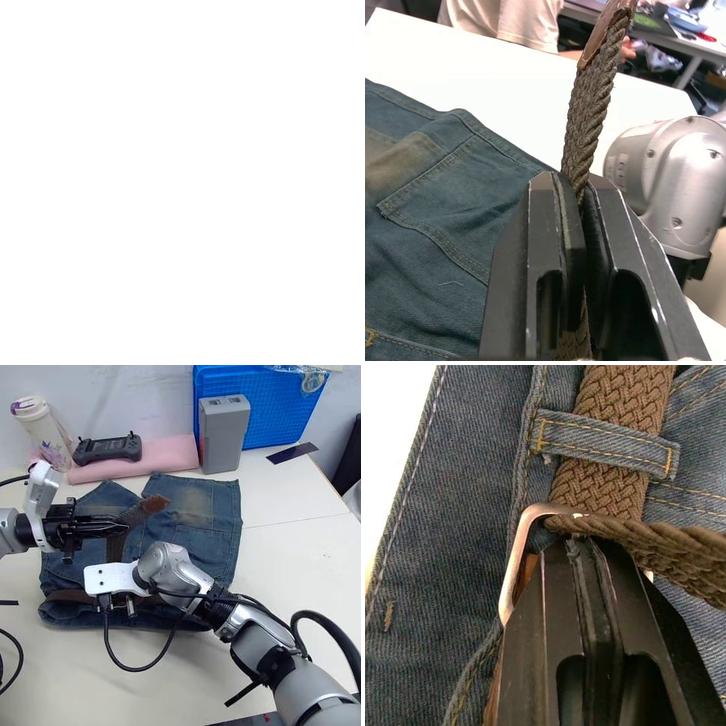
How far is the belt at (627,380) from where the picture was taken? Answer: Estimated at 10.0cm.
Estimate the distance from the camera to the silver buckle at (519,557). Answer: Its depth is about 9.2cm.
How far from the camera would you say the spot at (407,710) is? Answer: Close to 8.8cm.
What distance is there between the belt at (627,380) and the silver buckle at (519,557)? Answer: Close to 6.2cm.
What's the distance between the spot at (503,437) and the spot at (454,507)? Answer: I'd say 2.6cm.
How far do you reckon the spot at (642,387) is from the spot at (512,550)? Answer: Close to 6.2cm.
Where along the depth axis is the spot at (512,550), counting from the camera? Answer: Approximately 9.3cm.
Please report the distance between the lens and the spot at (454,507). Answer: 9.8cm or so.
